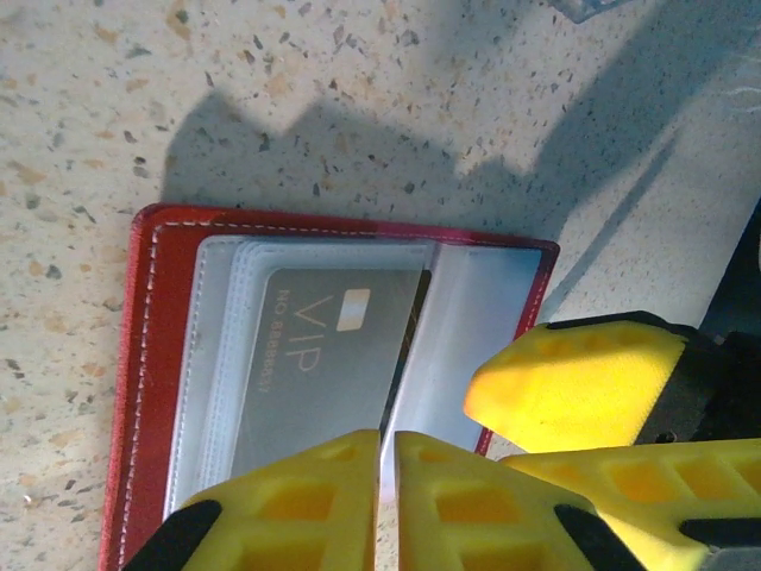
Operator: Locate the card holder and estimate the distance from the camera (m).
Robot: (143, 357), 0.086 m
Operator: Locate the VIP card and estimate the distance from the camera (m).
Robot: (320, 357), 0.112 m
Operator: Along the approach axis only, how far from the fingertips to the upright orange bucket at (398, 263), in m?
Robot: No upright orange bucket in this image
